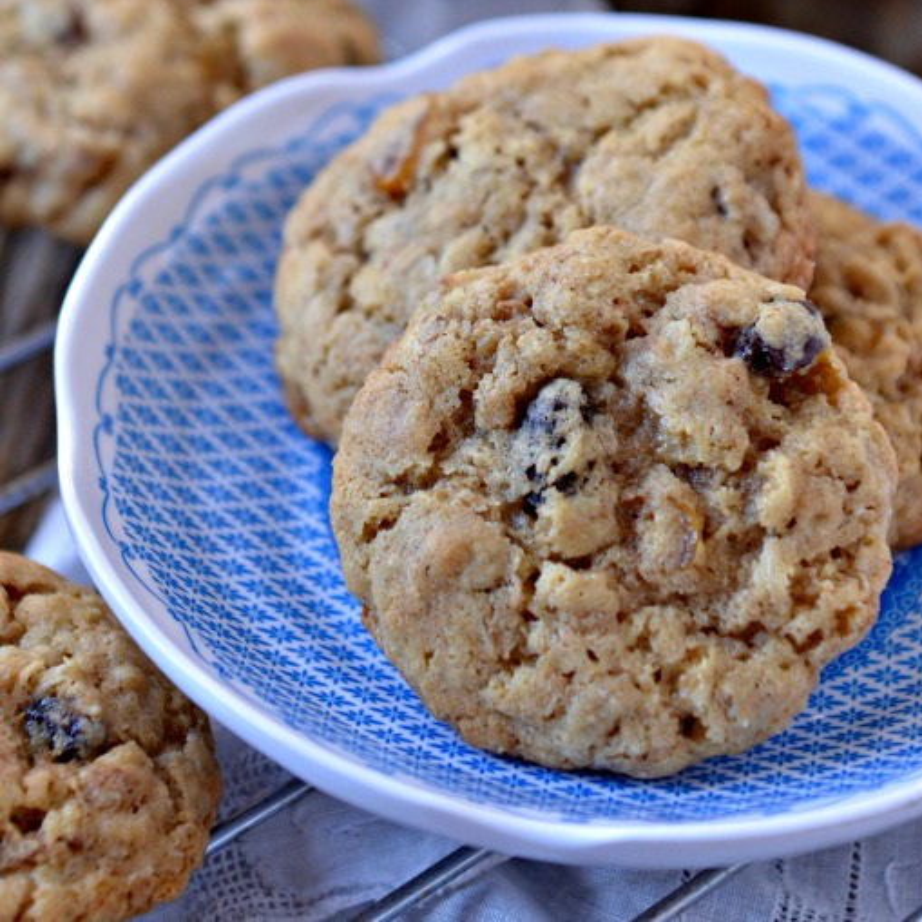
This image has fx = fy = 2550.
The true width of the cookie on plate near 614,506 is 0.073 m.
